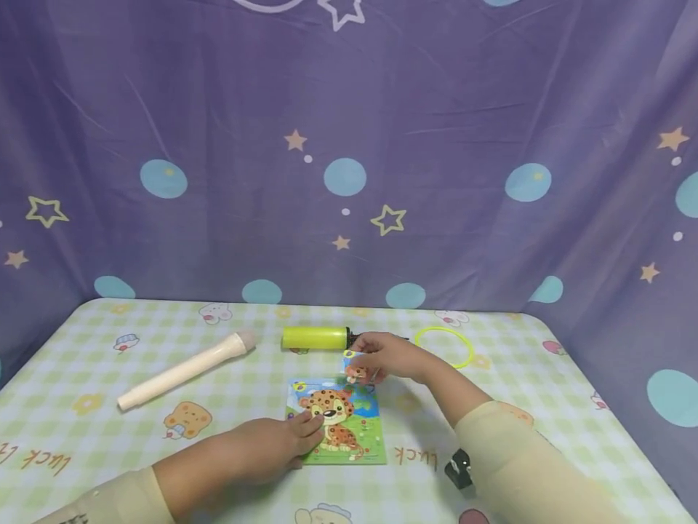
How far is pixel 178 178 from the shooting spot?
558 millimetres

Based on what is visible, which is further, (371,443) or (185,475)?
(371,443)

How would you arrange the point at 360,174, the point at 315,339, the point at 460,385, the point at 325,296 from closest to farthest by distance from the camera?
1. the point at 460,385
2. the point at 360,174
3. the point at 315,339
4. the point at 325,296

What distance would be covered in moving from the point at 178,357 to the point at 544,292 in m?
0.753

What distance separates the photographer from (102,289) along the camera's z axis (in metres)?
0.704

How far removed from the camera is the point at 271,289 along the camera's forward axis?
2.368 feet

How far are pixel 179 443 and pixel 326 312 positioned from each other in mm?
387

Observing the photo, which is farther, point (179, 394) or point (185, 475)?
point (179, 394)

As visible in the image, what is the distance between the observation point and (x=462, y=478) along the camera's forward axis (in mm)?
428

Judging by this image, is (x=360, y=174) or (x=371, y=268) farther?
(x=371, y=268)

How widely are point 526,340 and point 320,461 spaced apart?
19.36 inches

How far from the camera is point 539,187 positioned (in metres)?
0.615

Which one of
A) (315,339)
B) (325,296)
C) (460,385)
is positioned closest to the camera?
(460,385)

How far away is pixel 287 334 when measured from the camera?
2.128 ft

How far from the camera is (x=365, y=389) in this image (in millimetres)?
588

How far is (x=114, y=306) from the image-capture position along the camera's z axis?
71.0 cm

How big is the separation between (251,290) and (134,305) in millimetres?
258

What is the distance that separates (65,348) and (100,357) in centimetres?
7.7

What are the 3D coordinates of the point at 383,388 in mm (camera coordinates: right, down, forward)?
(58, 238, 592)

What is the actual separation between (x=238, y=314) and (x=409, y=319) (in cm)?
36.5

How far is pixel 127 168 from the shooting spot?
54.0 cm

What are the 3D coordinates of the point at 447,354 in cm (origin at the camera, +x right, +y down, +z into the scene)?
(18.7, 19.7, 67.8)

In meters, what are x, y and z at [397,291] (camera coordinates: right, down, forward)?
(0.103, 0.071, 0.752)
